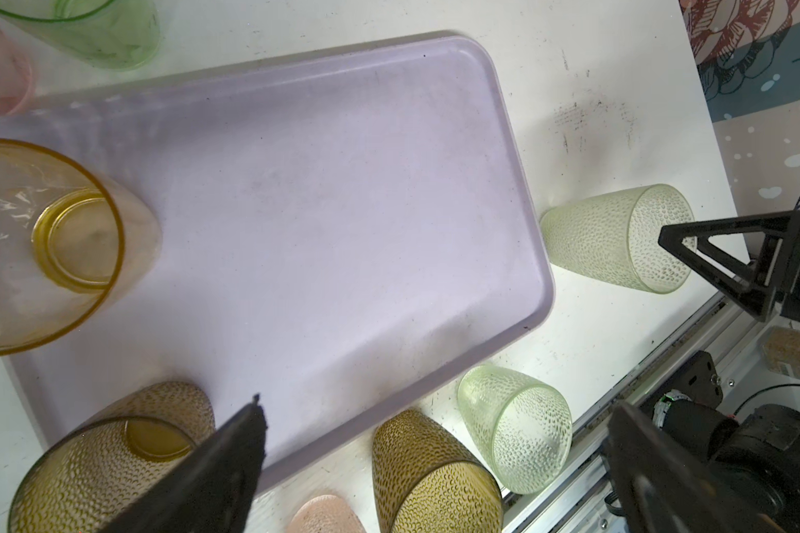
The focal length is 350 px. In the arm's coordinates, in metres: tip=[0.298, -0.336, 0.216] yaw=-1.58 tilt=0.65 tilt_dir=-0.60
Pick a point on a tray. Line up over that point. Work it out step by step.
Tray: pixel (353, 269)
Spot straight below the gripper: (333, 305)
Offset right in the picture ≈ 0.015 m
Offset up in the picture ≈ 0.027 m
Picture right, in the arm's axes = (cos(yaw), sin(yaw)) = (cos(-1.58), sin(-1.58)) = (-0.009, -1.000)
Picture up, in the arm's axes = (-sin(yaw), cos(yaw)) = (1.000, -0.009)
Move = offset right · picture right + offset up · picture up = 0.015 · (-0.009, -1.000) + 0.027 · (1.000, -0.009) = (0.027, -0.015) m
Target = tip + move = (0.298, -0.336) + (0.027, -0.015) = (0.325, -0.351) m
Distance to move = √(0.027² + (-0.015)²) = 0.031 m
Lined up already (within 0.02 m)? 0.031 ≥ 0.02, so no
